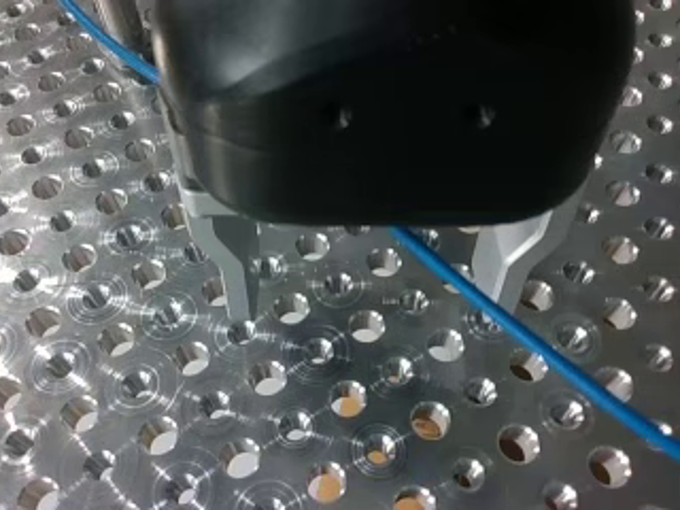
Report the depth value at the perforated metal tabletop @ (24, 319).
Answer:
I'd estimate 7 in.
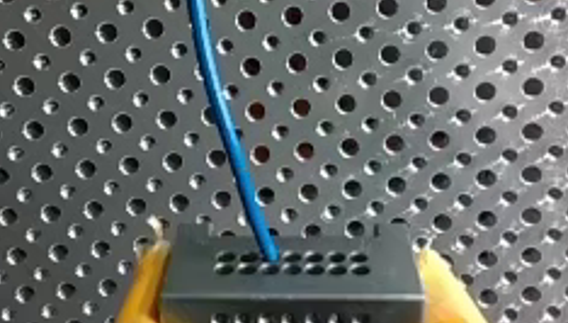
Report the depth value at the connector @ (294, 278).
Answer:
I'd estimate 4 in.
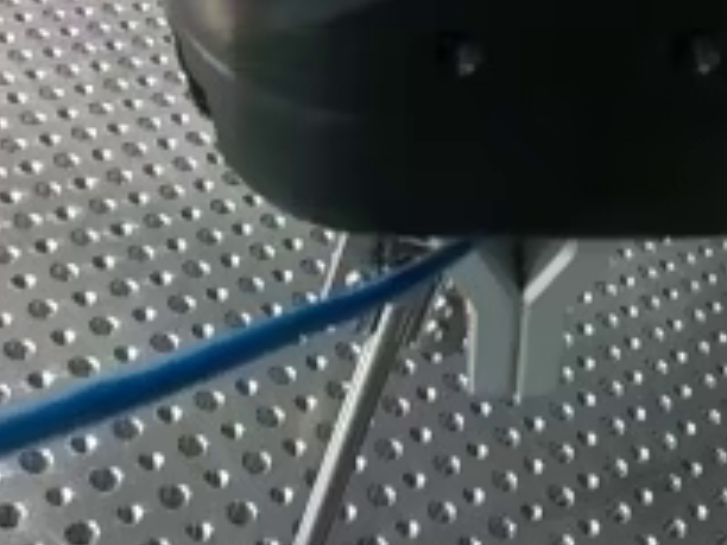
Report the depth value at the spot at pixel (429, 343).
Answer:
I'd estimate 16 in.
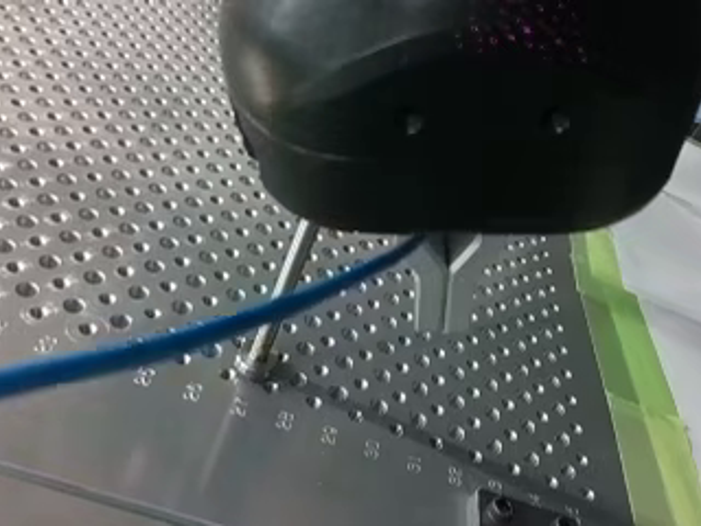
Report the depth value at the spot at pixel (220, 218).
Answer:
I'd estimate 15 in.
